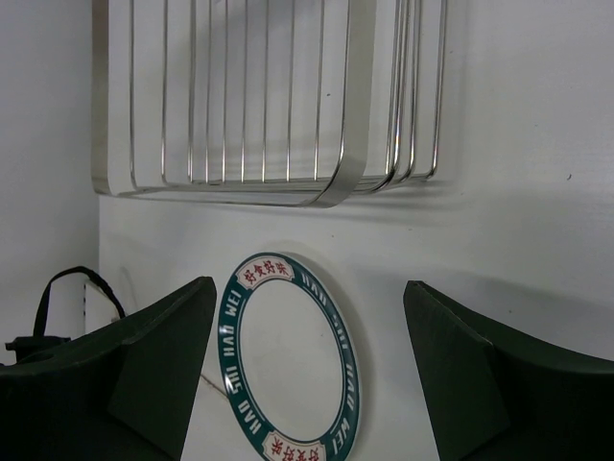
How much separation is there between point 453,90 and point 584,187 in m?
0.09

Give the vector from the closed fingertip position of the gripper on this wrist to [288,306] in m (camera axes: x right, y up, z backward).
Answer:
(-0.018, -0.037, -0.161)

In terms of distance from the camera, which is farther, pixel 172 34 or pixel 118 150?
pixel 118 150

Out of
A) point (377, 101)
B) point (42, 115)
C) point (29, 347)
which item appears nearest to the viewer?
point (377, 101)

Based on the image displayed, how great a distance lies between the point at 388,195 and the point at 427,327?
0.13m

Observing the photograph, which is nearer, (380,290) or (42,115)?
(380,290)

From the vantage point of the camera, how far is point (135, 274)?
1.946 ft

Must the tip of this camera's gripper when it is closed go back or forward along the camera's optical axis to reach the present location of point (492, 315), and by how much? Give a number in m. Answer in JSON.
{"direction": "forward", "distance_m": 0.047}

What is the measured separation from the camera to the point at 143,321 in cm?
9.8

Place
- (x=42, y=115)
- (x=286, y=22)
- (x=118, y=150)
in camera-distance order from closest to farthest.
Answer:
(x=286, y=22), (x=118, y=150), (x=42, y=115)

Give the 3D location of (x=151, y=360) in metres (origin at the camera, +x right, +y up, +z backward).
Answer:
(-0.040, -0.031, -0.092)

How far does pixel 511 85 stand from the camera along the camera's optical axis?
18.7 centimetres

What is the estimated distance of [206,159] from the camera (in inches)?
16.15

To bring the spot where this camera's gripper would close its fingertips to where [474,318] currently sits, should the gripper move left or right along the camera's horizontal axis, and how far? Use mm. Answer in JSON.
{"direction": "right", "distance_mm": 46}

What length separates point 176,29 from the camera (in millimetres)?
466

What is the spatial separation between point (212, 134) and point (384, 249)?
0.25 meters

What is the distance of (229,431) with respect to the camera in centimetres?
38.5

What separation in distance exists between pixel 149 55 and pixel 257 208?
348 mm

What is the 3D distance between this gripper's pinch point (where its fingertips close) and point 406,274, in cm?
10.4

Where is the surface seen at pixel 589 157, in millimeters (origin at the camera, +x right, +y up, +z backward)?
(121, 34, -164)

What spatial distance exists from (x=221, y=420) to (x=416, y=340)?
13.31 inches

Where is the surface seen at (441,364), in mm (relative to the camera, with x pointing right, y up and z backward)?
(37, -37, -108)

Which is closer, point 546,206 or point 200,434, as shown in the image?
point 546,206

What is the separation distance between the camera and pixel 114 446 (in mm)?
75

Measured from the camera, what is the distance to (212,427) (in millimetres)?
413

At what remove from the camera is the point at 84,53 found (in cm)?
77.2

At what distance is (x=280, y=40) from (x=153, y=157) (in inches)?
11.57
